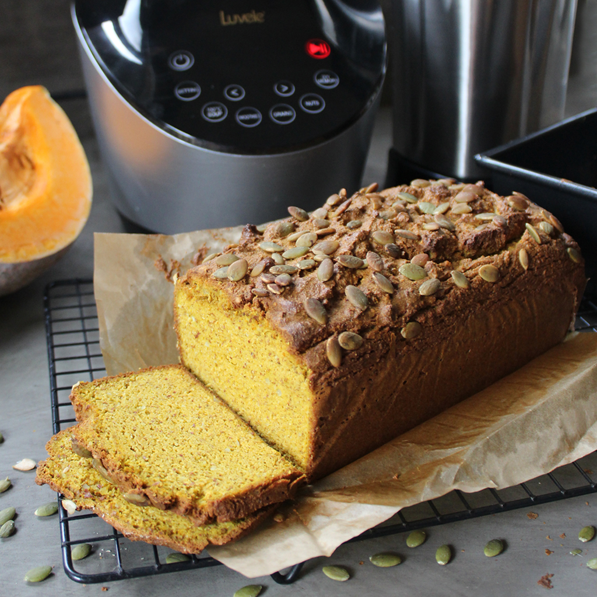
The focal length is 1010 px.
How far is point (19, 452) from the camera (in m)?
0.510
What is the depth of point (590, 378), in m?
0.503
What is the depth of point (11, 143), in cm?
63.3
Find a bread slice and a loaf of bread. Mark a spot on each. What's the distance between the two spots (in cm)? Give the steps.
Bread slice: pixel (130, 514), depth ≈ 43.6 cm
Loaf of bread: pixel (377, 314), depth ≈ 47.0 cm
Gap in the image plane ≈ 13.9 cm
Depth gap = 47.0 - 43.6 = 3.4 cm
Total distance = √(gap in the image plane² + depth gap²) = √(13.9² + 3.4²) = 14.3 cm
